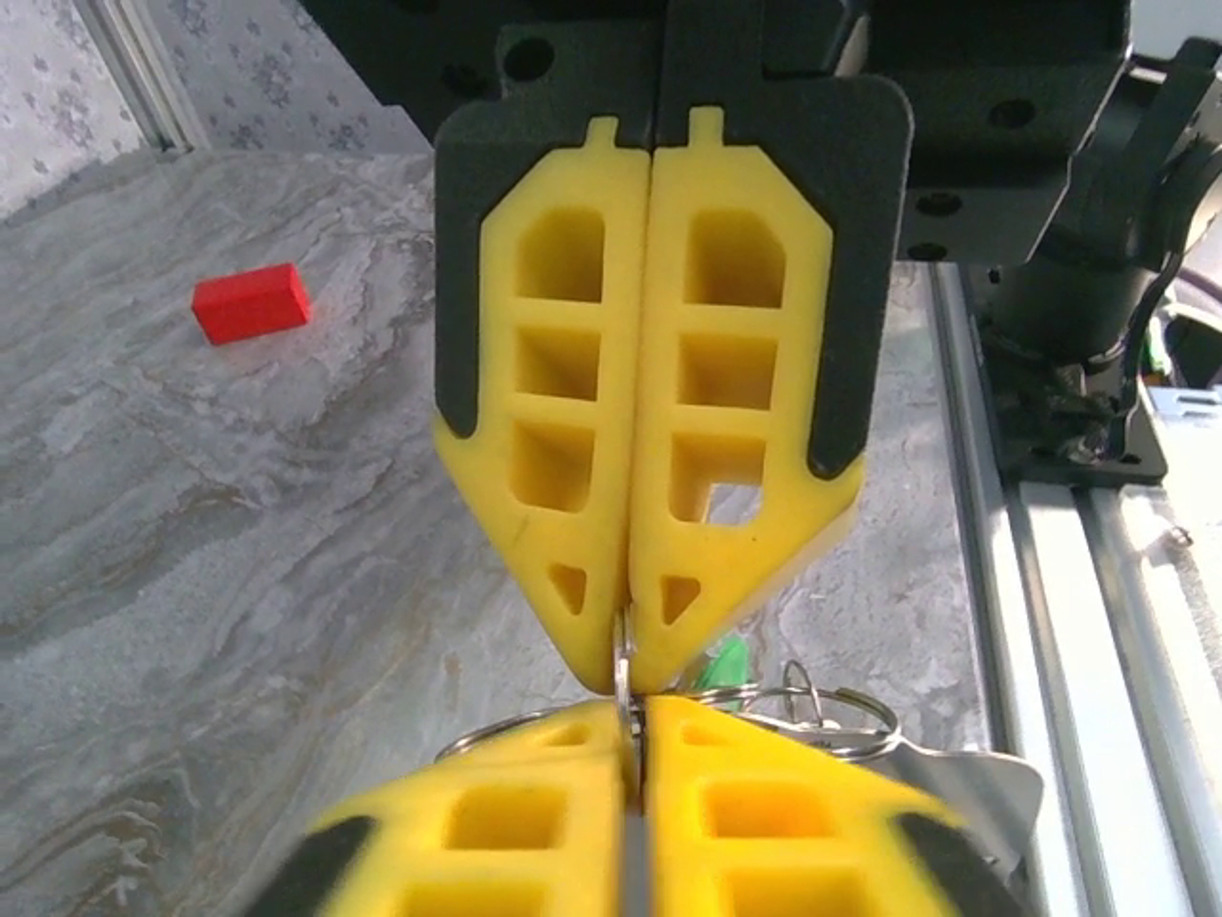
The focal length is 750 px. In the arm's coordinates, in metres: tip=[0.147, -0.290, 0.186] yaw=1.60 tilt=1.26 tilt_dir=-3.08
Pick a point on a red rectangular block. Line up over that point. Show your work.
Red rectangular block: pixel (264, 300)
Going straight down, the gripper lands: below the picture
Gap right in the picture ≈ -0.236 m
Gap up in the picture ≈ 0.349 m
Picture right, in the arm's axes = (cos(yaw), sin(yaw)) = (cos(1.60), sin(1.60)) = (-0.029, 1.000)
Picture up, in the arm's axes = (-sin(yaw), cos(yaw)) = (-1.000, -0.029)
Move = gap right × picture right + gap up × picture up = -0.236 × (-0.029, 1.000) + 0.349 × (-1.000, -0.029) = (-0.342, -0.246) m
New position = tip + move = (0.147, -0.290) + (-0.342, -0.246) = (-0.195, -0.536) m
Distance to move = √((-0.342)² + (-0.246)²) = 0.421 m
Already lined up (within 0.02 m)? 0.421 ≥ 0.02, so no
